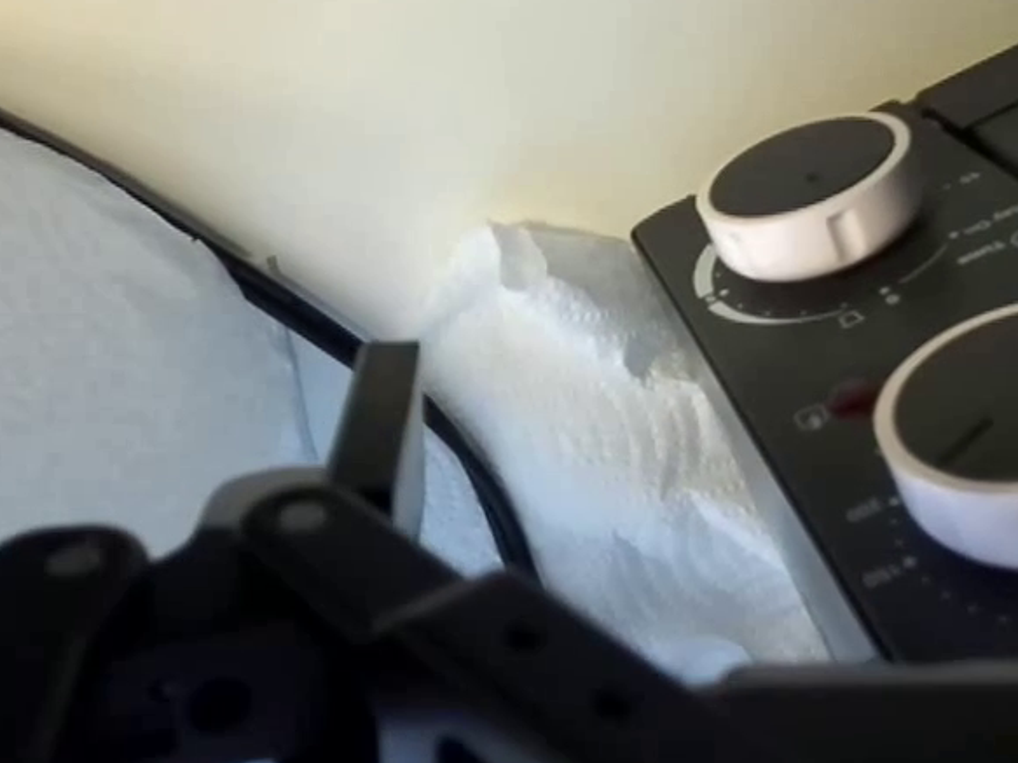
How wide do my fingers need to spread to hold the top knob at (809, 199)?
=> 3.9 cm.
Tell me the distance from the viewpoint to the top knob at (809, 199).
=> 22.9 cm.
